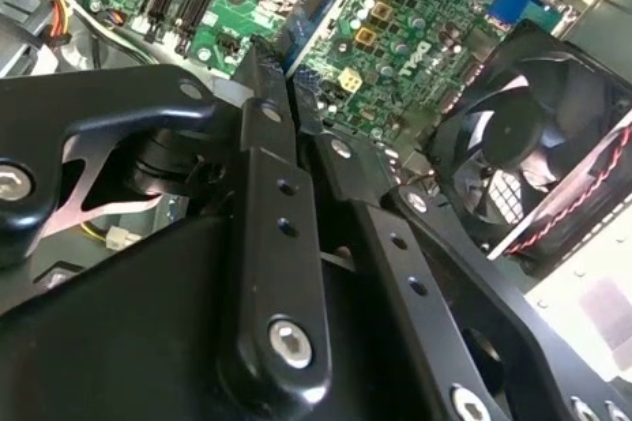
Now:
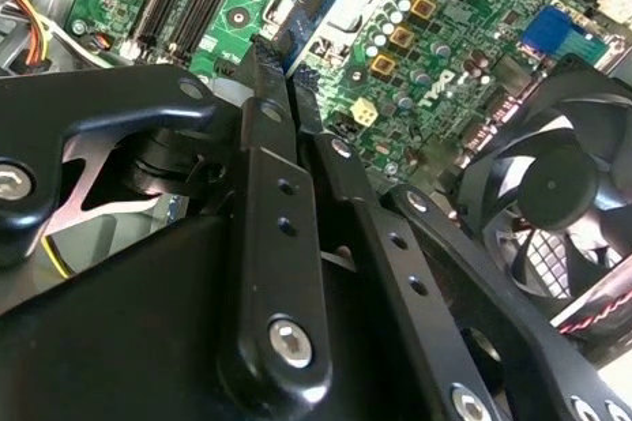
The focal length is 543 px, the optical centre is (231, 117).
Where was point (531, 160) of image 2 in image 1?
[493, 112]
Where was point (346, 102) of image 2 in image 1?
[334, 72]
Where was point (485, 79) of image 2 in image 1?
[457, 48]
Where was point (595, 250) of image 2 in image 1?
[546, 185]
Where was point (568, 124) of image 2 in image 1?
[525, 82]
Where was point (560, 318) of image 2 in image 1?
[510, 237]
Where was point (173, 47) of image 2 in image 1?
[179, 21]
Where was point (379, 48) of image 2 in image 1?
[362, 21]
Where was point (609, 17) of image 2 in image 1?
out of view
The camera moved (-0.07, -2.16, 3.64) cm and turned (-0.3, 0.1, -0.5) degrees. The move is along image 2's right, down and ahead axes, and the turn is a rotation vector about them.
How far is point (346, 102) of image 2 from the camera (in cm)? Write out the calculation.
Match in image 1: (334, 72)
Lens distortion: small
Corrected for the turn = (334, 72) rotated by (0.3, -0.1, 0.5) degrees = (333, 70)
Shift in y = 70 - 102 = -32 px
Pixels from centre = 70 - 117 = -47 px
Depth = (focal length × move down - pixels from centre × move ahead) / shift = (543 × (-2.16) - (-47) × 3.64) / (-32) = (-1172.88 - (-171.08)) / (-32) = -1001.8 / (-32) = 31.3 cm
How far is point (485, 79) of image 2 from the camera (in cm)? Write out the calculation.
Match in image 1: (457, 48)
Lens distortion: small
Corrected for the turn = (457, 48) rotated by (0.3, -0.1, 0.5) degrees = (457, 47)
Shift in y = 47 - 79 = -32 px
Pixels from centre = 47 - 117 = -70 px
Depth = (focal length × move down - pixels from centre × move ahead) / shift = (543 × (-2.16) - (-70) × 3.64) / (-32) = (-1172.88 - (-254.8)) / (-32) = -918.08 / (-32) = 28.7 cm
